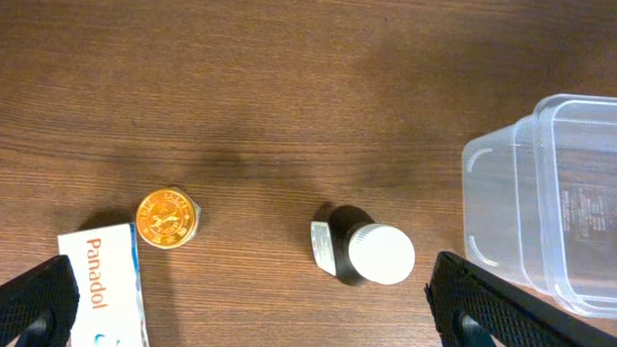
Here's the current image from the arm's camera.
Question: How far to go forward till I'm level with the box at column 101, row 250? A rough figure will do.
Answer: 13 centimeters

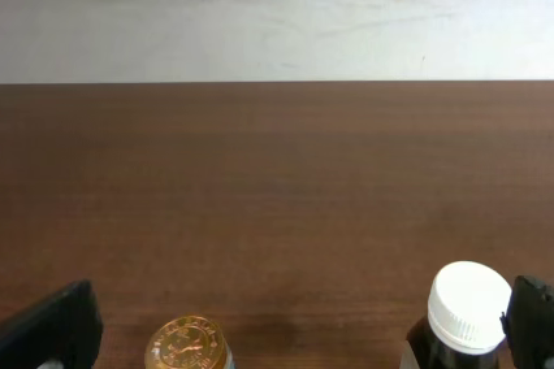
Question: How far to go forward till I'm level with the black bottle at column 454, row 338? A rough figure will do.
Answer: 4 centimeters

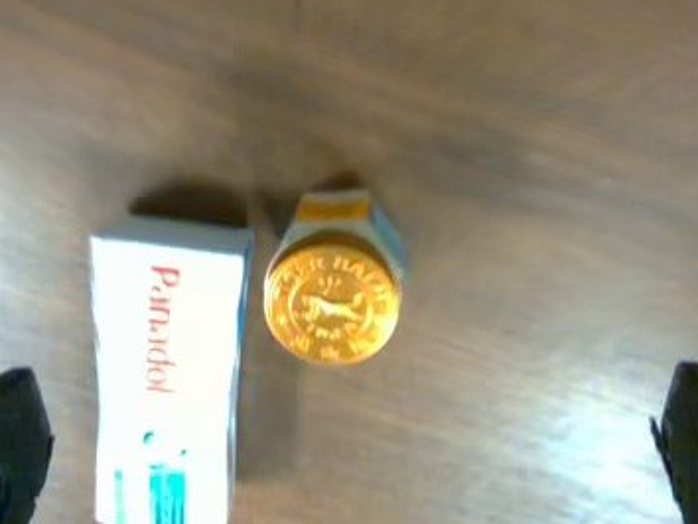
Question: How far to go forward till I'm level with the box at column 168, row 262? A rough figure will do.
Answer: 10 centimeters

